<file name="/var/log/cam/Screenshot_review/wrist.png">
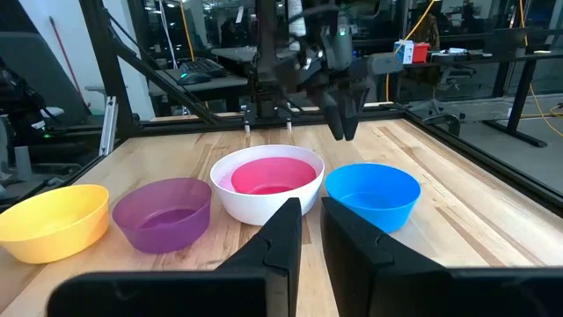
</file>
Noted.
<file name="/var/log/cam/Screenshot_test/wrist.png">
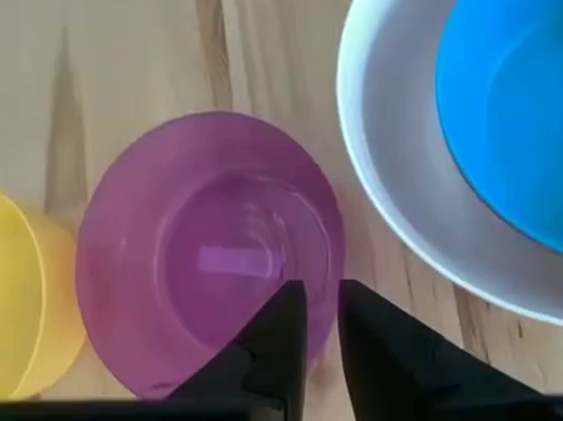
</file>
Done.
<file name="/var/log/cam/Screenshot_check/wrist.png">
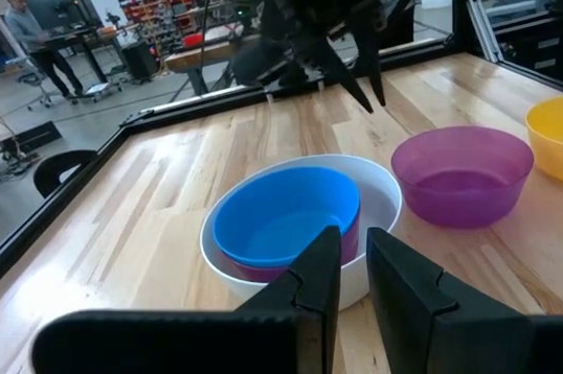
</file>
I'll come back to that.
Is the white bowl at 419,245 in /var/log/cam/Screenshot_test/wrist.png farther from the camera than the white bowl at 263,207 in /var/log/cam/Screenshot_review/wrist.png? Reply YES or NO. NO.
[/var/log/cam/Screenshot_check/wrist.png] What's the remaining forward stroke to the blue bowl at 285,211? About 21 cm.
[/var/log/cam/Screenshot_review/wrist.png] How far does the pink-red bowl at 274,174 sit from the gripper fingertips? About 35 cm.
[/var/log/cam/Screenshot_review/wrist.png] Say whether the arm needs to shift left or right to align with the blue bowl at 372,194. Right.
